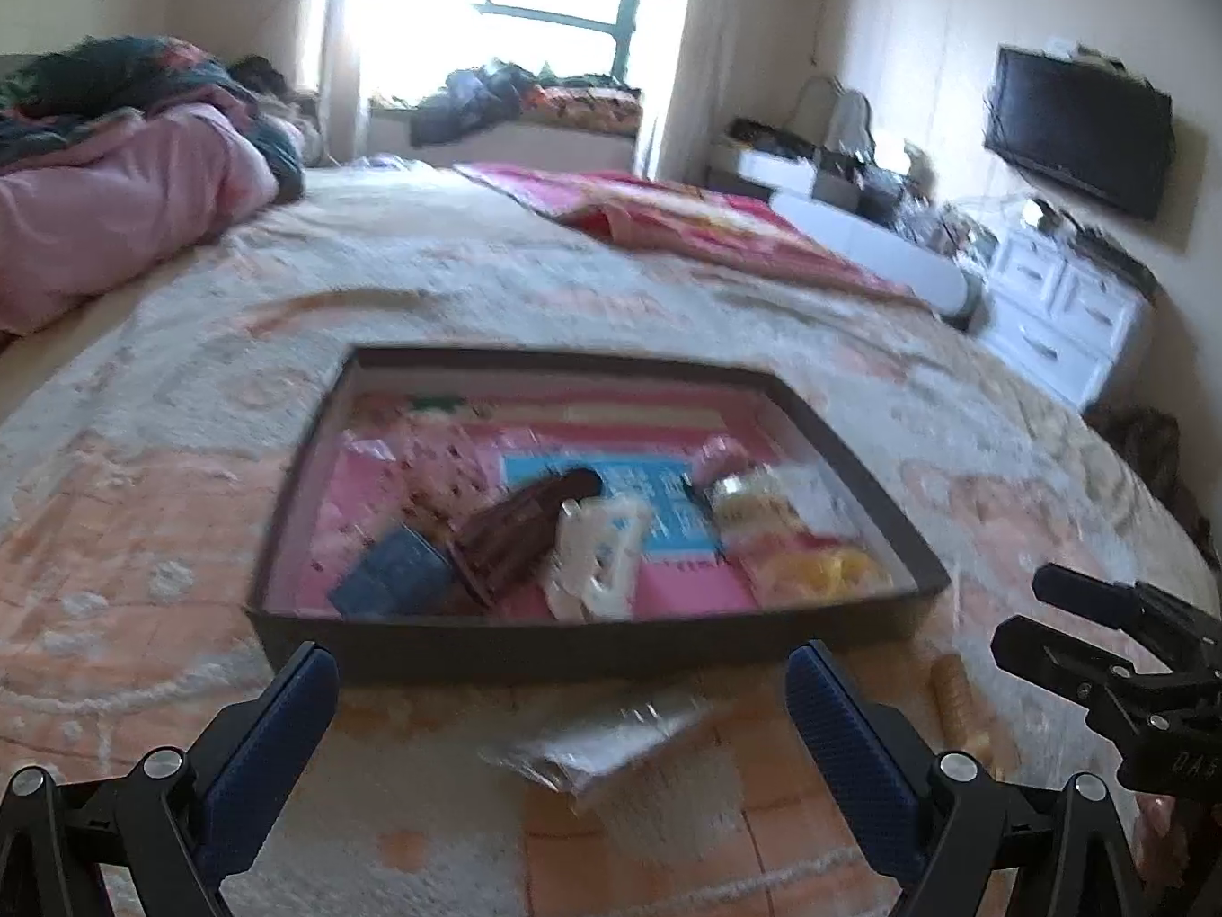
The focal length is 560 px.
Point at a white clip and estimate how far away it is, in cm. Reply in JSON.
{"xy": [600, 545], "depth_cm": 22.2}
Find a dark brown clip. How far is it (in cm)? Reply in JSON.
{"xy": [522, 528], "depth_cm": 22.9}
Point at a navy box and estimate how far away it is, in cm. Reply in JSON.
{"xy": [393, 574], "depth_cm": 18.6}
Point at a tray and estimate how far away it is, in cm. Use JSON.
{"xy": [585, 645], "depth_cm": 18.4}
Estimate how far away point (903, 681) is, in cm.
21.0
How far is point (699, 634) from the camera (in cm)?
19.0
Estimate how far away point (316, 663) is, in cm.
9.6
